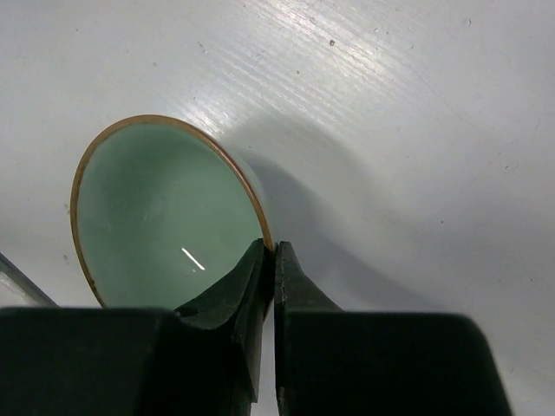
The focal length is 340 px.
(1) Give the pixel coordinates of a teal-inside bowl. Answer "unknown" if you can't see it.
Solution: (x=164, y=217)
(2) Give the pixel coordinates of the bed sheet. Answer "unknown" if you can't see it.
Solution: unknown
